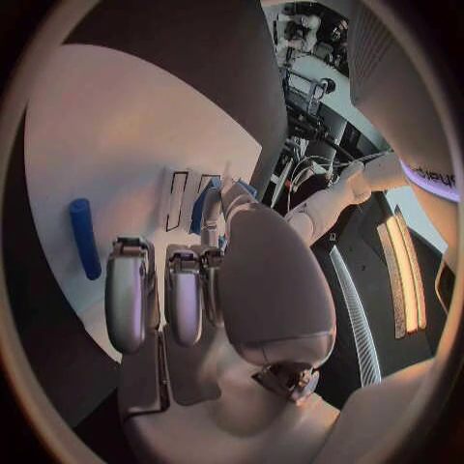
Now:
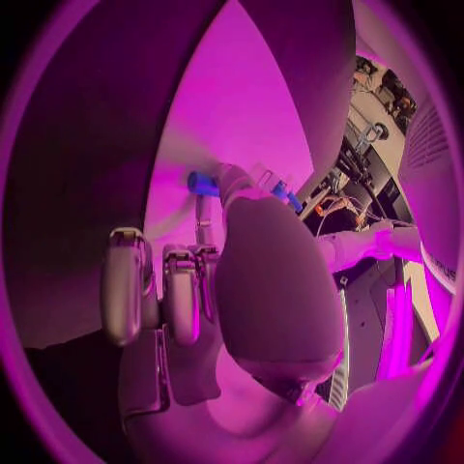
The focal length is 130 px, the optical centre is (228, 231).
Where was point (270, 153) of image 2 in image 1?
[175, 151]
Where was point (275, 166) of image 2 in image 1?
[195, 163]
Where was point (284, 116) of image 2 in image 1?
[172, 99]
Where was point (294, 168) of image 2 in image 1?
[230, 153]
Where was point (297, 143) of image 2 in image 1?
[215, 123]
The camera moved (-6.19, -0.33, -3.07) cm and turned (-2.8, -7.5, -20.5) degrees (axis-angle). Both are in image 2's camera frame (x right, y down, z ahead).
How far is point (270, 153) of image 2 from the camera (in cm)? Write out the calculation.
Match in image 1: (175, 151)
Lens distortion: too large to triangulate
Estimated depth ≈ 14.3 cm
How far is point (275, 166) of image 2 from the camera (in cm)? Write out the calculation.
Match in image 1: (195, 163)
Lens distortion: too large to triangulate
Estimated depth ≈ 17.4 cm
